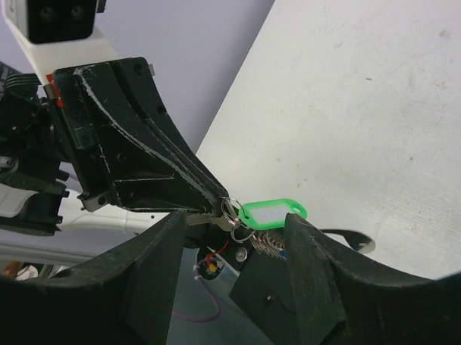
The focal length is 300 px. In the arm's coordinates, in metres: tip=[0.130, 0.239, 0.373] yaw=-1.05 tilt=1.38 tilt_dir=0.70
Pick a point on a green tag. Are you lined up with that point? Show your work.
Green tag: pixel (261, 216)
Where the gripper would land if it went straight down: (421, 281)
Error right in the picture ≈ -0.008 m
Error up in the picture ≈ 0.012 m
Picture right, in the arm's axes = (cos(yaw), sin(yaw)) = (cos(-1.05), sin(-1.05)) = (0.498, -0.867)
Picture up, in the arm's axes = (-sin(yaw), cos(yaw)) = (0.867, 0.498)
Move = error right × picture right + error up × picture up = -0.008 × (0.498, -0.867) + 0.012 × (0.867, 0.498) = (0.006, 0.013) m
Goal = tip + move = (0.130, 0.239) + (0.006, 0.013) = (0.136, 0.252) m
Length of the move = √(0.006² + 0.013²) = 0.014 m
Lined up (within 0.02 m)? 0.014 < 0.02, so yes
